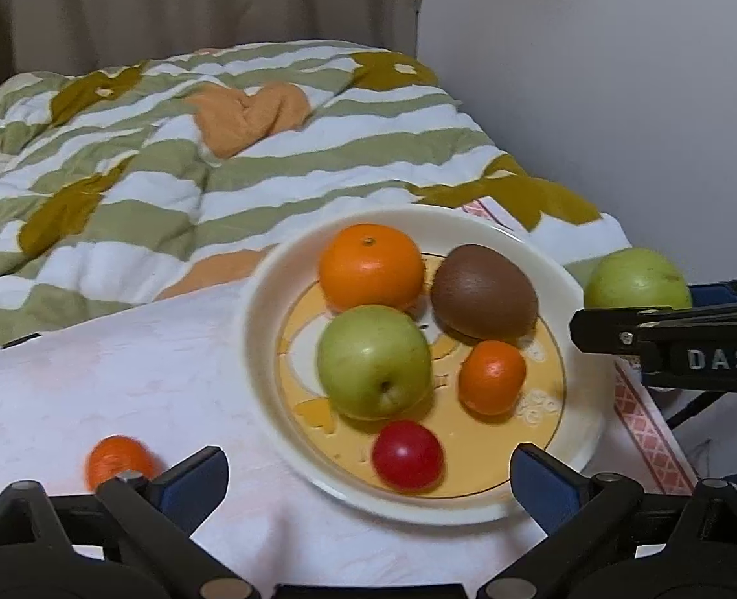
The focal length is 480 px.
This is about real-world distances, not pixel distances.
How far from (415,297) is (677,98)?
614mm

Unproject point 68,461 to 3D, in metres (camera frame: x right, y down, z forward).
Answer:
(-0.160, 0.082, 0.211)

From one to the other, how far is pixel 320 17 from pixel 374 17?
160mm

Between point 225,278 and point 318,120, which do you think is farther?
point 318,120

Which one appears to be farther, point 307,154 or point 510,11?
point 510,11

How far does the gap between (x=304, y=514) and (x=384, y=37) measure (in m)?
1.39

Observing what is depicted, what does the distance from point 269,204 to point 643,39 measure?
0.64m

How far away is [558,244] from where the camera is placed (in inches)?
19.53

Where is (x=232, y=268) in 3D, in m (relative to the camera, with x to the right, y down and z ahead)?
(-0.146, -0.034, 0.509)

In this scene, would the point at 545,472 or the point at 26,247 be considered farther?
the point at 26,247

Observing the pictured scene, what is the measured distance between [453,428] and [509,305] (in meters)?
0.07

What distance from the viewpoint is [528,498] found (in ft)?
0.39

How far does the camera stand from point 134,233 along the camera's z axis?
0.54m

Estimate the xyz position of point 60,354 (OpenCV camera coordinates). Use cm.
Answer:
(-19.2, 3.0, 25.6)

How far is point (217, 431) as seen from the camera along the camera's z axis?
0.23 m

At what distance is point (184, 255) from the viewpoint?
581 millimetres

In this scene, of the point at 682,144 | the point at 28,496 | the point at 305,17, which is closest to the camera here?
the point at 28,496

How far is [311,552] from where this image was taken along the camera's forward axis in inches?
7.76

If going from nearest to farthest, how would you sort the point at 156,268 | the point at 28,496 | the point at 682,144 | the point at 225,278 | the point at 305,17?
the point at 28,496 < the point at 225,278 < the point at 156,268 < the point at 682,144 < the point at 305,17

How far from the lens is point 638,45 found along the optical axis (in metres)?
0.60

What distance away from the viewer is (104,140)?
737 mm

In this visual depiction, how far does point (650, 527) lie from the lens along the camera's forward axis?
0.08 m

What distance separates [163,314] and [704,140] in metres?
0.71
